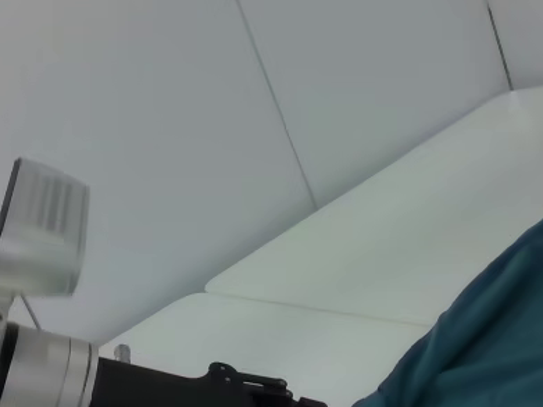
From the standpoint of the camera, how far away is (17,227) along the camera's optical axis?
16.44 inches

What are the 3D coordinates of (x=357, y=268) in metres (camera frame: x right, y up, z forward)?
(0.086, -0.065, 0.838)

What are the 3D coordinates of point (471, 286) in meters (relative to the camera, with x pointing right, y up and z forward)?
(0.160, -0.067, 0.681)

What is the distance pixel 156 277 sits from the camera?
97.2 centimetres

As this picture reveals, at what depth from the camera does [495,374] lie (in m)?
0.553

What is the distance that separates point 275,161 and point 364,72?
182 mm

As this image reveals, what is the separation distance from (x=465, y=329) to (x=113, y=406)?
29.6 centimetres

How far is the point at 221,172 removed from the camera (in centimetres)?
101.4

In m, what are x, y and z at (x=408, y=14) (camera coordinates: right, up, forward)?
(0.186, 0.256, 1.157)

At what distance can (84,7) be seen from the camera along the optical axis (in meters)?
0.912

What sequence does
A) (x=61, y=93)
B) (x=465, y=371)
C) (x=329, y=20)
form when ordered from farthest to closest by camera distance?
(x=329, y=20) > (x=61, y=93) > (x=465, y=371)

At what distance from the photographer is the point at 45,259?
1.373ft

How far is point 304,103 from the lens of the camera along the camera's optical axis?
107.5 cm

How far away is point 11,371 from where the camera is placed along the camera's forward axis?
40.9 centimetres

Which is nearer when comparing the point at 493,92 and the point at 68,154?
the point at 68,154

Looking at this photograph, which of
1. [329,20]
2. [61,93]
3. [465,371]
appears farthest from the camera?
[329,20]

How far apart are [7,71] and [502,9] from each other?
0.699 meters

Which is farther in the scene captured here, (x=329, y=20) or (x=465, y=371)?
(x=329, y=20)

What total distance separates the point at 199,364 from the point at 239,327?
0.068m

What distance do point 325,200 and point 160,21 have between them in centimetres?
31.5

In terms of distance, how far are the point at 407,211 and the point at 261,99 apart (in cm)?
23.6

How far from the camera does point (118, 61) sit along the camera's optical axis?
0.936m
